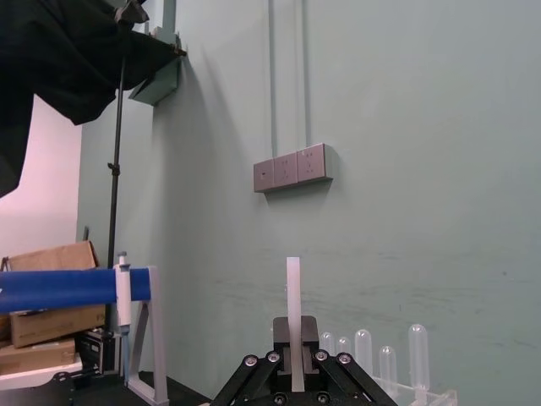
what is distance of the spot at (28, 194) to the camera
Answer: 2273mm
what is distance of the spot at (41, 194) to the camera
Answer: 2331mm
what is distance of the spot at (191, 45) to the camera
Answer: 1418mm
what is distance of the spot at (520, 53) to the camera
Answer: 580mm
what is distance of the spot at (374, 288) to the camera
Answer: 734mm
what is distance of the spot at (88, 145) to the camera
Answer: 2432mm
